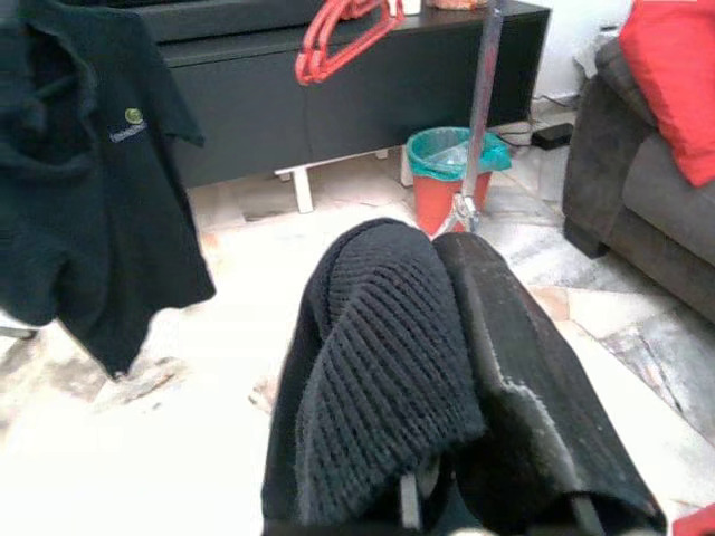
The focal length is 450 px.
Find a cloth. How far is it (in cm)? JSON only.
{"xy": [375, 391], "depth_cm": 5.8}
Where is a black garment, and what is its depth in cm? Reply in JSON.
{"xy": [101, 251], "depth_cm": 71.0}
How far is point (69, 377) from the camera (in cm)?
100.0
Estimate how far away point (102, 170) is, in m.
0.68
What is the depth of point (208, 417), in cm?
91.5
